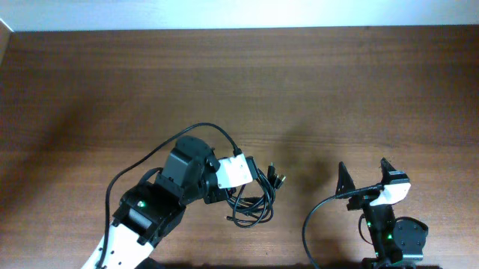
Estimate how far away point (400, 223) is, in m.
0.599
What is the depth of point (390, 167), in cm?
74.2
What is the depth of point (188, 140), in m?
0.547
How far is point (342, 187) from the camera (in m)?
0.742
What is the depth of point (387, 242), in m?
0.620
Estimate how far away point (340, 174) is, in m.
0.744
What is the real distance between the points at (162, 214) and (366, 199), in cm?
41.0
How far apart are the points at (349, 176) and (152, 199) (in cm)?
41.1
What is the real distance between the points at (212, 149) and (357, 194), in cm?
30.8
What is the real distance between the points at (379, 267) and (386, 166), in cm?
21.3
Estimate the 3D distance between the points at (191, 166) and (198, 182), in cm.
8.6
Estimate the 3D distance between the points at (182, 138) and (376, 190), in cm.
41.3
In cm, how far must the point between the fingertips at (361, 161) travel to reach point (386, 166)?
5.3
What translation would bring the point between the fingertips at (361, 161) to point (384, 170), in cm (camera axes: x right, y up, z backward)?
5.2, -2.2, -0.4
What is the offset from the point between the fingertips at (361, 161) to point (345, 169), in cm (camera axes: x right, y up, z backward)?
-4.7, -1.5, 3.4
